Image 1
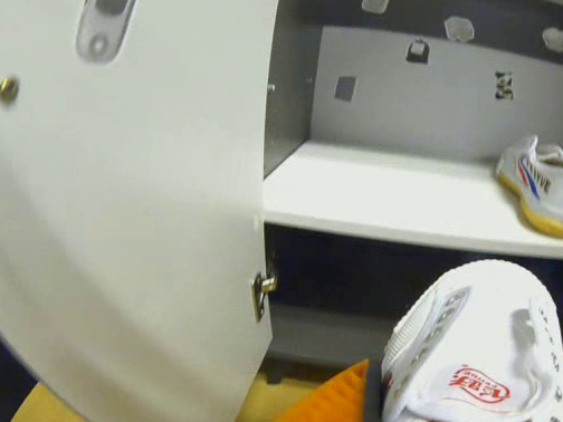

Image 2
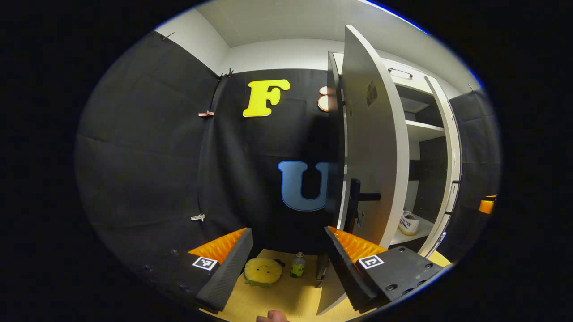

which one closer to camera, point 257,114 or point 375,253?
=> Point 375,253
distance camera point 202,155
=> ~77.9cm
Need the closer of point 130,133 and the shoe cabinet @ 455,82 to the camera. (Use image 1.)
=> Point 130,133
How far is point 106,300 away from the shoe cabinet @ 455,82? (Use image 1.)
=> ~52.9cm
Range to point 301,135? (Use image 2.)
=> ~81.0cm
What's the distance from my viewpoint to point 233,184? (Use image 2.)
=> ~80.1cm
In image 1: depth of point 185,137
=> ~19.5cm
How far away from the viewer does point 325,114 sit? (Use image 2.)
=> ~80.4cm
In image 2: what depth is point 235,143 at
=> ~83.1cm
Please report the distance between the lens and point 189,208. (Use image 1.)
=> ~21.5cm
